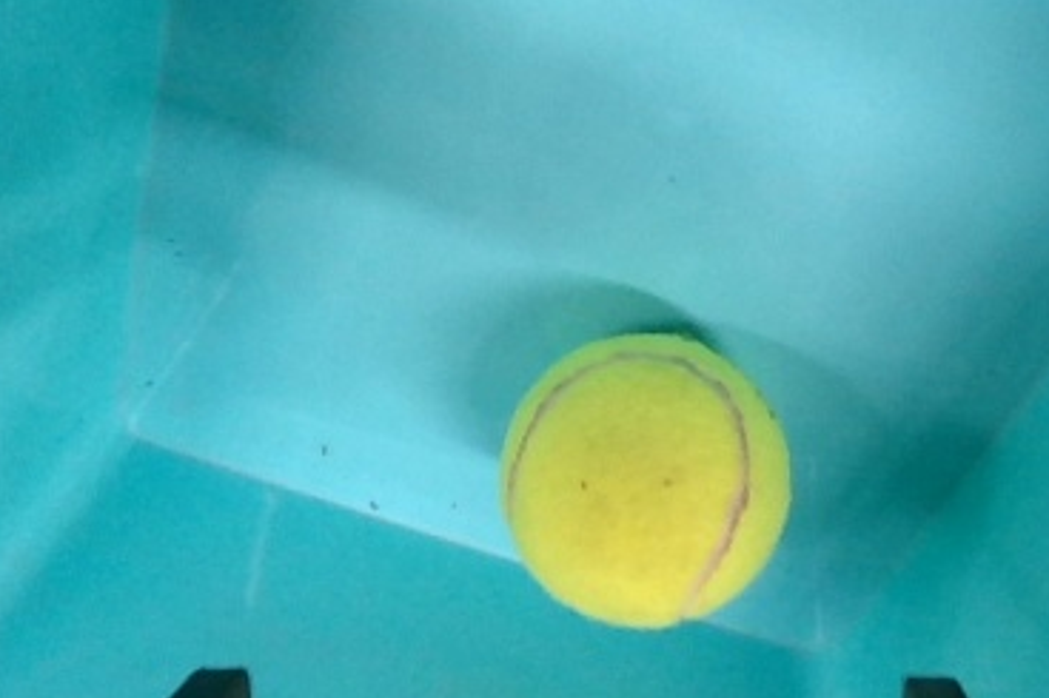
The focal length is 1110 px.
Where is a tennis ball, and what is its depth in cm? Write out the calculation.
Location: (642, 465)
Edges: (645, 334), (645, 628)
Size in the image = 628 - 334 = 294 px
Physical size: about 6.2 cm
Distance = focal length * physical size / size in the image = 1110 * 6.2 / 294 = 23.4 cm
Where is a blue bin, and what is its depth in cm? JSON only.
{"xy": [295, 24], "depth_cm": 22.1}
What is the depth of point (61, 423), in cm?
26.2
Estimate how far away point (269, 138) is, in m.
0.237
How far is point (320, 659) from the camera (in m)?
0.275
